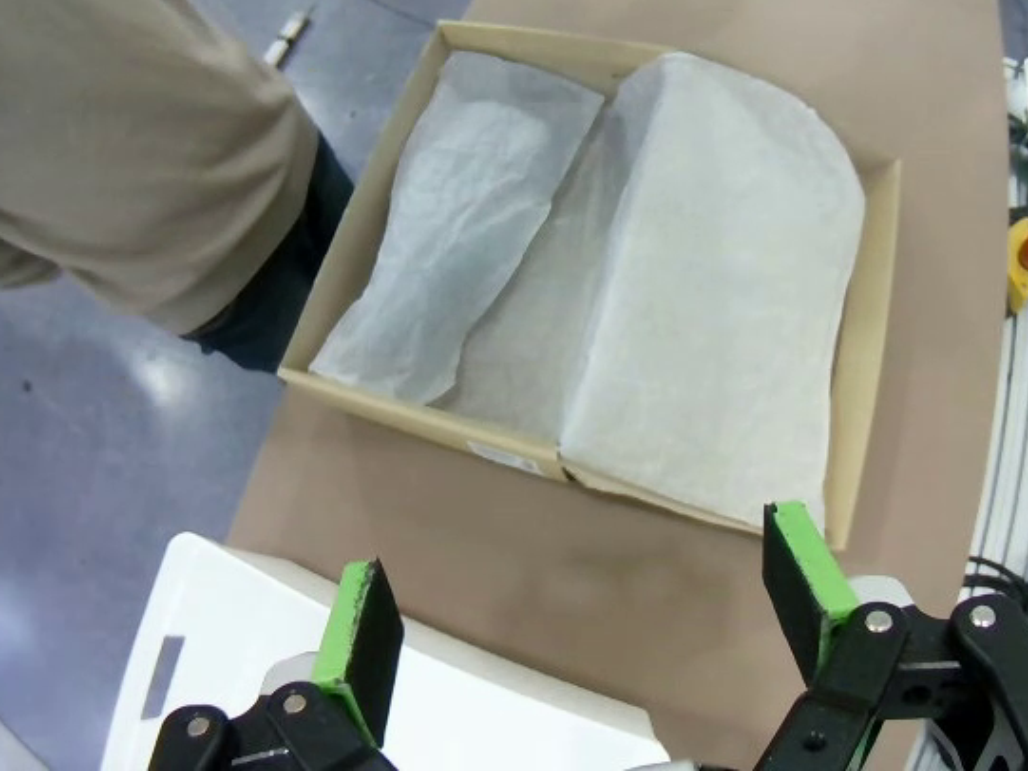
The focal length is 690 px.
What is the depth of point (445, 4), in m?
1.90
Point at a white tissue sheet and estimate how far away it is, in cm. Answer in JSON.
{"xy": [493, 145], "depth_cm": 54.9}
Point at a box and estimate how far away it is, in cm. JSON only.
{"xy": [599, 63], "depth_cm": 55.0}
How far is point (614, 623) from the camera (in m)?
0.48
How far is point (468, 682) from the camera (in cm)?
35.4
